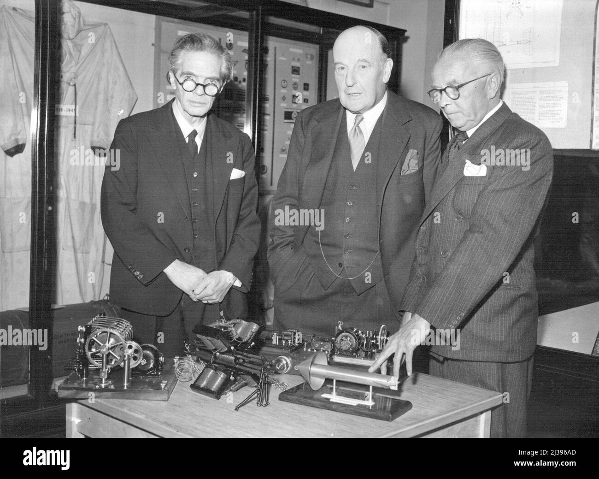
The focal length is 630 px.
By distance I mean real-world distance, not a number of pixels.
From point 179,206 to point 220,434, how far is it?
129 centimetres

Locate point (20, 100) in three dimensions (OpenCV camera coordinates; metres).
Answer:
(-1.74, -0.87, 3.93)

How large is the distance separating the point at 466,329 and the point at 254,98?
269 centimetres

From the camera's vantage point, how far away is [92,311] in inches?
167

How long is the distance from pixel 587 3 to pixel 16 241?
11.5 feet

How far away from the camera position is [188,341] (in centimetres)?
271

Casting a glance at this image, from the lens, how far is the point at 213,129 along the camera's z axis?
285cm

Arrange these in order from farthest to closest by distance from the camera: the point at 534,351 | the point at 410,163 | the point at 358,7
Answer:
the point at 358,7 > the point at 410,163 > the point at 534,351

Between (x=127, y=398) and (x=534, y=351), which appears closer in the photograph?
(x=127, y=398)

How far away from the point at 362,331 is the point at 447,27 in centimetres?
175

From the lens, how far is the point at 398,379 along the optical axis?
6.68 ft

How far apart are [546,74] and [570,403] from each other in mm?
1553

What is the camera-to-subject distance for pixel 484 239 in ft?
6.59

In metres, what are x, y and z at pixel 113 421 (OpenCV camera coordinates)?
(-0.55, 0.53, 1.84)

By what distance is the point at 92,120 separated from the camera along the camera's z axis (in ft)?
14.4

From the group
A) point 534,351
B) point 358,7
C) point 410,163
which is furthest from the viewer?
point 358,7

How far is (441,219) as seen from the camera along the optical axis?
2.23 metres

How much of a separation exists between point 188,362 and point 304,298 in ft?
2.57

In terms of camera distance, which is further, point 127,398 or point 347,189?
point 347,189

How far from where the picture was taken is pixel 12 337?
3.83 metres

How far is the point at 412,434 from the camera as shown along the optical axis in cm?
169

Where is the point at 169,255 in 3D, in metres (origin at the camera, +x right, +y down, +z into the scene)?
(-0.54, 0.07, 2.63)

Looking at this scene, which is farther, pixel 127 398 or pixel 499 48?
pixel 499 48
